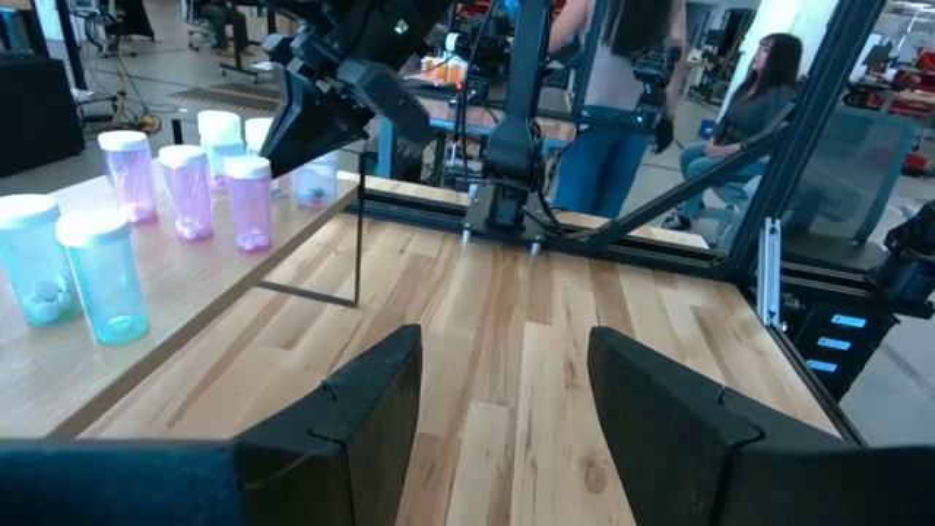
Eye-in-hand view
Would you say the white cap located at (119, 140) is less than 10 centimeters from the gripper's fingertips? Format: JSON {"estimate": false}
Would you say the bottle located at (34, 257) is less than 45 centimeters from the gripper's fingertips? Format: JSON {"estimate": true}
